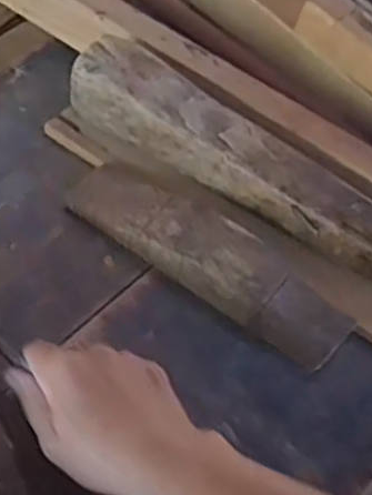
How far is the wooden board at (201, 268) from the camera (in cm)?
50.0
